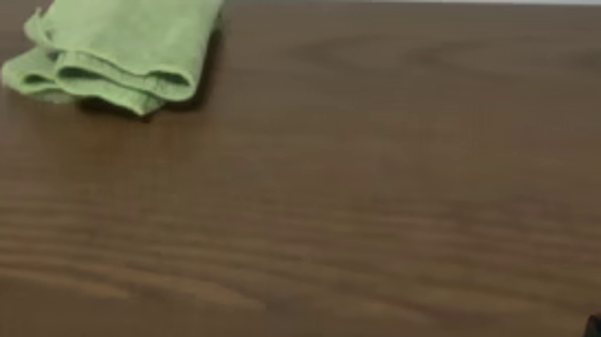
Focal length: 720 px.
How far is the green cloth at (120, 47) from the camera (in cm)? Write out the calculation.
Physical size: about 12.5 cm
Endpoints: (27, 35), (204, 59)
Apparent size = sqrt((204 - 27)^2 + (59 - 35)^2) = 179 px
Distance from the camera = focal length * physical size / apparent size = 720 * 12.5 / 179 = 50.3 cm
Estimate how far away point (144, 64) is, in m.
0.46
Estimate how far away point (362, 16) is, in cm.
59.2
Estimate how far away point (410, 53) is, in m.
0.53
